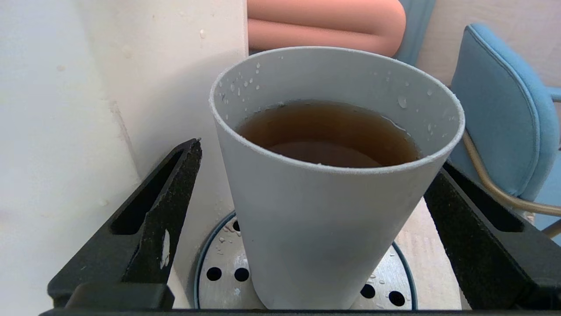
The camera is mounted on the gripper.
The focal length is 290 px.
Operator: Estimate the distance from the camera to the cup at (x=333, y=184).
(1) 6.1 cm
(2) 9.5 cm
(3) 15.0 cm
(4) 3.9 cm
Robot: (1)
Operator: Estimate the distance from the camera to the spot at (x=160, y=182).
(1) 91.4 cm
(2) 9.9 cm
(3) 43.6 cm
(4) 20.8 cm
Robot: (2)
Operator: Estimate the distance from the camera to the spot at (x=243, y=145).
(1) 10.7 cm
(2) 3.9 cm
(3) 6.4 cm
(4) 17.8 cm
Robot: (3)
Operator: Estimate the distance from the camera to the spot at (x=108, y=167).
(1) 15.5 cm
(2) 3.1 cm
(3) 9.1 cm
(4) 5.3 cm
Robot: (3)
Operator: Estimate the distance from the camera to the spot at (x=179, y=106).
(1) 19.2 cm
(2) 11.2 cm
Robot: (2)
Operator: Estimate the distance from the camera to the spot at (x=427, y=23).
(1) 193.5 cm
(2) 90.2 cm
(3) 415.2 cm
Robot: (2)
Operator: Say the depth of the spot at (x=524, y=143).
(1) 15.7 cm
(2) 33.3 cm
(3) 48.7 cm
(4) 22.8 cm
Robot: (3)
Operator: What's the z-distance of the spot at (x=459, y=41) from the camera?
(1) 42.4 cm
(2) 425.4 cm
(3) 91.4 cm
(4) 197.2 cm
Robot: (3)
